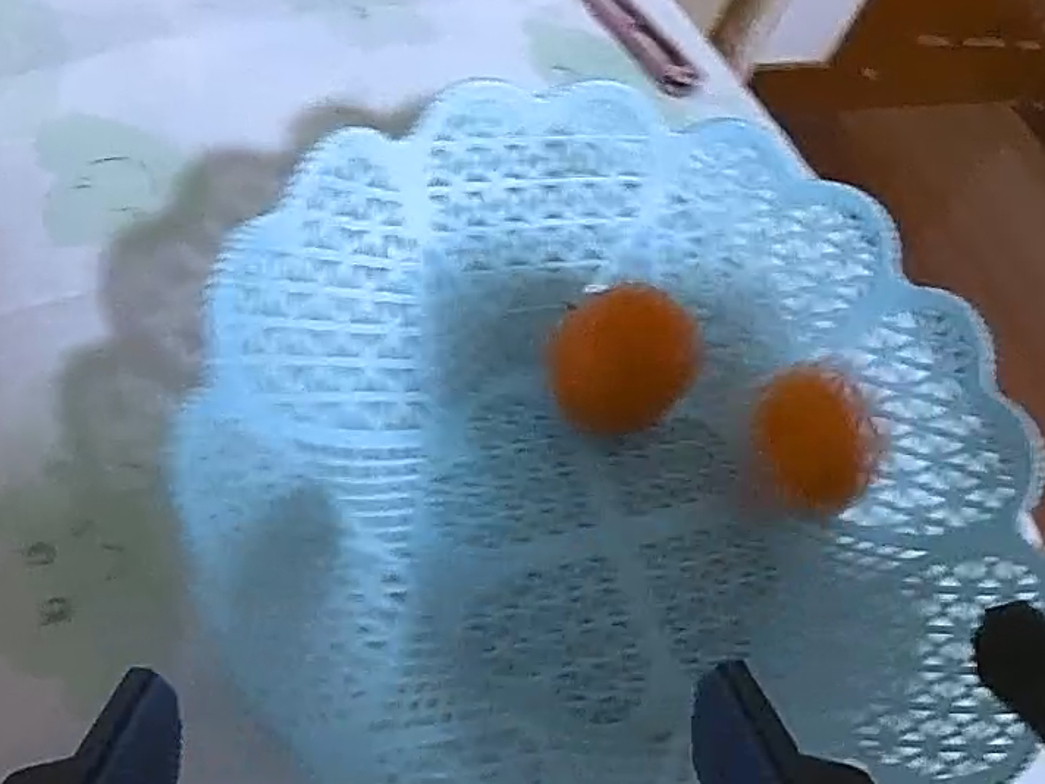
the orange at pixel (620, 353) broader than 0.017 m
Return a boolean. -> True
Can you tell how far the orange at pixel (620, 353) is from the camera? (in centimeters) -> 22 cm
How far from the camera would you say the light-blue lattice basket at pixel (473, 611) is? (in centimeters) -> 21 cm
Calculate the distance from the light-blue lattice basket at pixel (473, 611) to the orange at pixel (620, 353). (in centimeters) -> 7 cm
